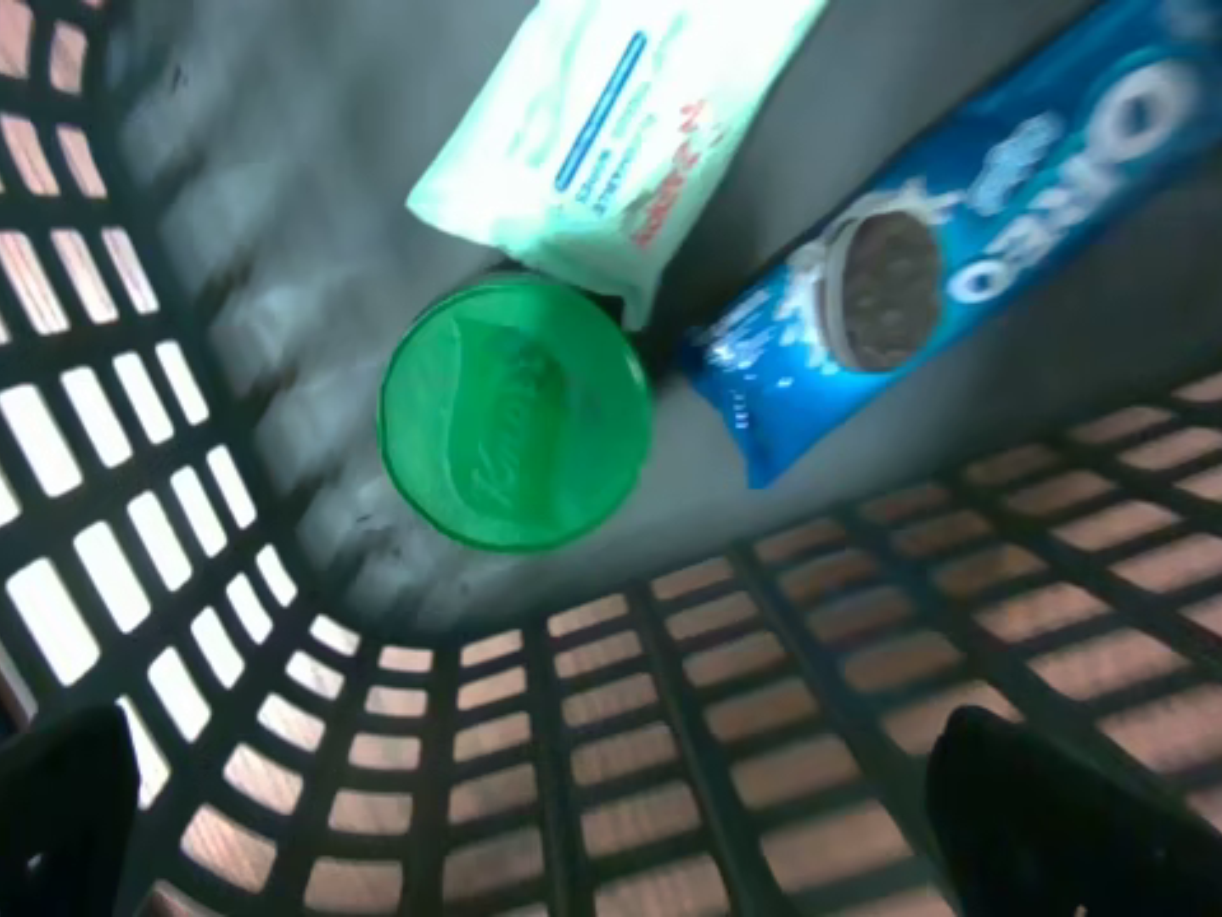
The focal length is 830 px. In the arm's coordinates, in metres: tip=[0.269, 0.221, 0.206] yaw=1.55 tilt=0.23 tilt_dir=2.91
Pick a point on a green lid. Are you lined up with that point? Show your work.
Green lid: pixel (515, 390)
Spot straight below the gripper: (500, 499)
Error right in the picture ≈ 0.003 m
Error up in the picture ≈ 0.026 m
Picture right, in the arm's axes = (cos(yaw), sin(yaw)) = (cos(1.55), sin(1.55)) = (0.021, 1.000)
Picture up, in the arm's axes = (-sin(yaw), cos(yaw)) = (-1.000, 0.021)
Move = error right × picture right + error up × picture up = 0.003 × (0.021, 1.000) + 0.026 × (-1.000, 0.021) = (-0.026, 0.004) m
New position = tip + move = (0.269, 0.221) + (-0.026, 0.004) = (0.243, 0.225) m
Distance to move = √((-0.026)² + 0.004²) = 0.026 m
Lined up (within 0.02 m)? 0.026 ≥ 0.02, so no
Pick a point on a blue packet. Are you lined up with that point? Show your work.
Blue packet: pixel (1167, 72)
Spot straight below the gripper: (500, 499)
Error right in the picture ≈ 0.198 m
Error up in the picture ≈ 0.113 m
Picture right, in the arm's axes = (cos(yaw), sin(yaw)) = (cos(1.55), sin(1.55)) = (0.021, 1.000)
Picture up, in the arm's axes = (-sin(yaw), cos(yaw)) = (-1.000, 0.021)
Move = error right × picture right + error up × picture up = 0.198 × (0.021, 1.000) + 0.113 × (-1.000, 0.021) = (-0.109, 0.200) m
New position = tip + move = (0.269, 0.221) + (-0.109, 0.200) = (0.160, 0.421) m
Distance to move = √((-0.109)² + 0.200²) = 0.228 m
Lined up (within 0.02 m)? 0.228 ≥ 0.02, so no
